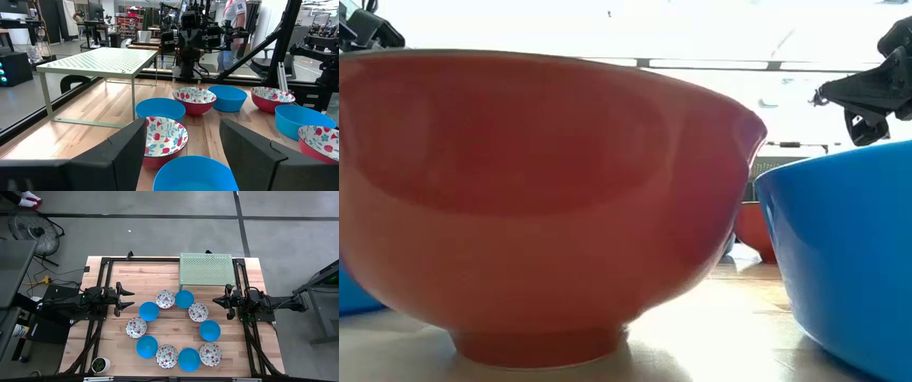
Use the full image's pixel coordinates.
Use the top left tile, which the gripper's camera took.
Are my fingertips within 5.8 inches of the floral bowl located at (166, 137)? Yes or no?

No

